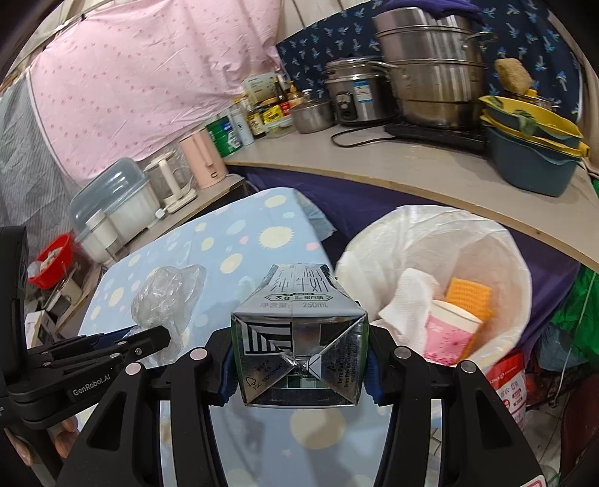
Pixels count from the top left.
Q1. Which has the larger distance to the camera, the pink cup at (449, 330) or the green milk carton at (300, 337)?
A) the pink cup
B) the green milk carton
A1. A

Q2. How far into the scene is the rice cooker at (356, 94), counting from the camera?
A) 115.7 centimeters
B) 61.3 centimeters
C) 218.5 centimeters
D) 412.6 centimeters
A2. B

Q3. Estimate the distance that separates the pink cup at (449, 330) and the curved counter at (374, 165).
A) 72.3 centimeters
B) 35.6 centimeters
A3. B

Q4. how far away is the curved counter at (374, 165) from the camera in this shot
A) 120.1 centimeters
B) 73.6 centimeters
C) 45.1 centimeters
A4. C

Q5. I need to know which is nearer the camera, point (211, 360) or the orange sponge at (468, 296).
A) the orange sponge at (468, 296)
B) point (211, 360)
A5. B

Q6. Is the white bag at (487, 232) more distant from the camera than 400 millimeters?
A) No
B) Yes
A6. A

